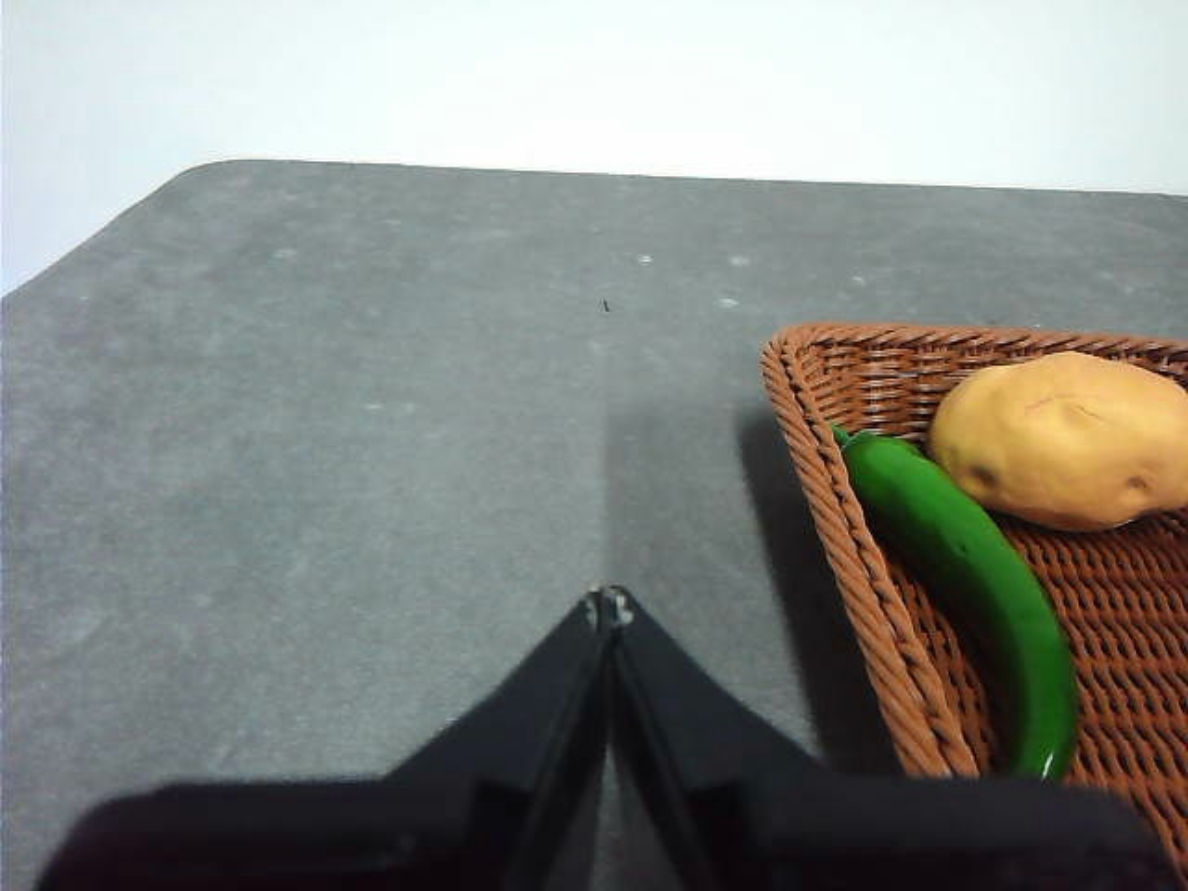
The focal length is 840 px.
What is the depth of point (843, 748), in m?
0.254
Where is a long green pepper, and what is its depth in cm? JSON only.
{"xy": [942, 533], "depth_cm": 28.3}
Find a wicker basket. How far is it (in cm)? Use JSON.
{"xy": [1116, 583], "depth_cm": 30.3}
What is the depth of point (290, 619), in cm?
28.8
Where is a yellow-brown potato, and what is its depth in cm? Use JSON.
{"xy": [1066, 440], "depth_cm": 29.5}
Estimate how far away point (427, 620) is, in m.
0.290
